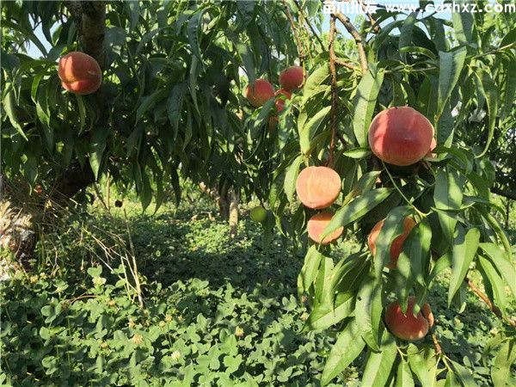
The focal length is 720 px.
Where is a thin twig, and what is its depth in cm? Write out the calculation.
Pixel: (333, 89)
Edge pixels: (331, 166), (333, 16)
Span in pixels = sqrt((333 - 331)^2 + (166 - 16)^2) = 150 px
Real span: about 20.7 cm
Distance from the camera = focal length * real span / span in pixels = 720 * 20.7 / 150 = 99.4 cm
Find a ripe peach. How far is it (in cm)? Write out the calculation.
Pixel: (400, 136)
Edge pixels: (368, 136), (433, 135)
Span in pixels = sqrt((433 - 368)^2 + (136 - 135)^2) = 65 px
Real span: about 8.2 cm
Distance from the camera = focal length * real span / span in pixels = 720 * 8.2 / 65 = 90.8 cm
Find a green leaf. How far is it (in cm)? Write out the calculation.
Pixel: (413, 261)
Edge pixels: (402, 310), (425, 219)
Span in pixels = sqrt((425 - 402)^2 + (310 - 219)^2) = 94 px
Real span: about 11.0 cm
Distance from the camera = focal length * real span / span in pixels = 720 * 11.0 / 94 = 84.3 cm
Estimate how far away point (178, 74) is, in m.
1.498
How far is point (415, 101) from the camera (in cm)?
101.8
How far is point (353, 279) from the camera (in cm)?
95.4
